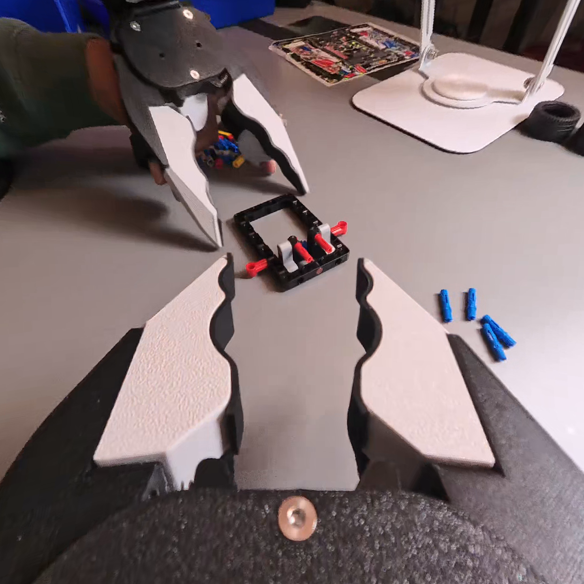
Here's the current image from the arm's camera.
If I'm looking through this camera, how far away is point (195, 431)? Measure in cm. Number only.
6.6

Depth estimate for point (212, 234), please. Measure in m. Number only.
0.245

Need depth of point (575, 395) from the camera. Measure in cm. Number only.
18.0

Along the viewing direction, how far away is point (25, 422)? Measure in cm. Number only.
18.7

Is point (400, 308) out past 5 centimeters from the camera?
Yes

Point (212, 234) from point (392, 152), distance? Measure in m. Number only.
0.206

